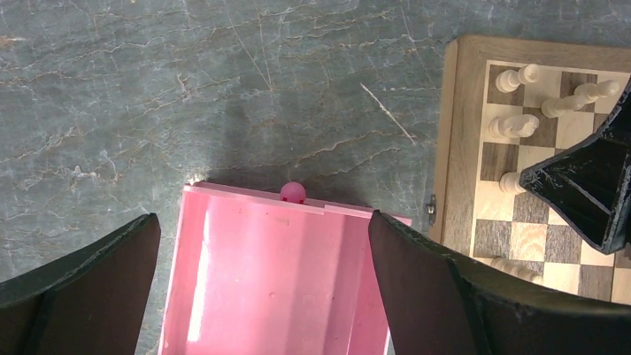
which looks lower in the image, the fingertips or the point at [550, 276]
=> the point at [550, 276]
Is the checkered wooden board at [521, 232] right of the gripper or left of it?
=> right
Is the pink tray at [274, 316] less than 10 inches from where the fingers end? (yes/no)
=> yes
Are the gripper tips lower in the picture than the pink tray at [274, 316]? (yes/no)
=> no
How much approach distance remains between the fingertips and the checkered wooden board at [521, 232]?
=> roughly 77 millimetres
